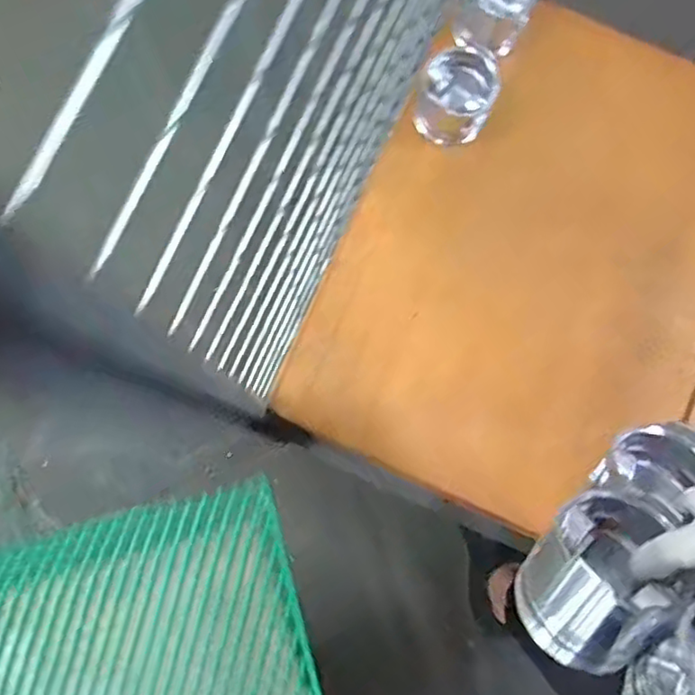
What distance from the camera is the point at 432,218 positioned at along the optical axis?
75.7 cm

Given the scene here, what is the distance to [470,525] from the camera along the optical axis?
0.971m

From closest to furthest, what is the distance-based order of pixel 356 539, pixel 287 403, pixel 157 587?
pixel 157 587
pixel 287 403
pixel 356 539

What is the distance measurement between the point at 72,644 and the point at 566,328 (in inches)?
25.04

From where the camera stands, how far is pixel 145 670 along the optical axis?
0.455m

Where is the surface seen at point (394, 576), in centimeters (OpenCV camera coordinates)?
(8.5, 41.4, 114.6)

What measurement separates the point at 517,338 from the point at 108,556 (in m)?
0.539

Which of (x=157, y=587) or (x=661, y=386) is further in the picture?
(x=661, y=386)

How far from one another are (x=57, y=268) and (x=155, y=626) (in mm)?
504

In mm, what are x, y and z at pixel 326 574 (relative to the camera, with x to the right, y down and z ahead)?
(-38, 412, 1150)

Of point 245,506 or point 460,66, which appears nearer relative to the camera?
point 245,506

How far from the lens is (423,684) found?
1105mm

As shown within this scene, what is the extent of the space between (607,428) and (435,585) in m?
0.492

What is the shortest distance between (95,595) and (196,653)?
0.276 feet

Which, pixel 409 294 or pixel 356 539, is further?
pixel 356 539

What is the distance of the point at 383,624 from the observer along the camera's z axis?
113.5 cm

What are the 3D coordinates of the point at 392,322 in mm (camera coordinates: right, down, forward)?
(55, -30, 768)

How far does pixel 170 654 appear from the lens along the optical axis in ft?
1.500

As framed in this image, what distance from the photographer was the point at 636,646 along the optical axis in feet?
1.285

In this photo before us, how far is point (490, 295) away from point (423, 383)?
0.138m

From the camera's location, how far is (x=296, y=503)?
3.827ft

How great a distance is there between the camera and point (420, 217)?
0.755 m

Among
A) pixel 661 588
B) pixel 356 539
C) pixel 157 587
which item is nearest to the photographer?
pixel 661 588
